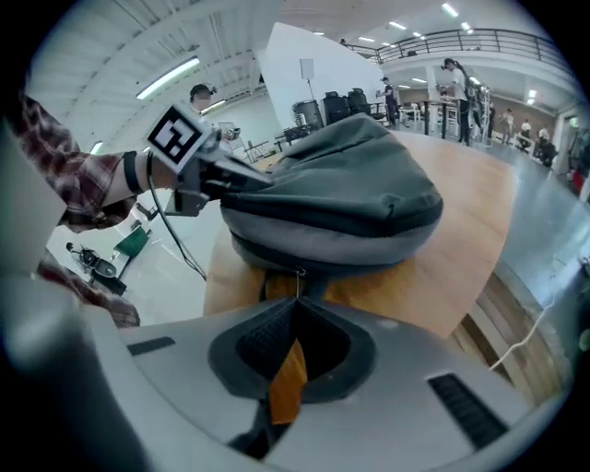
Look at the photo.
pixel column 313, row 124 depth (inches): 62
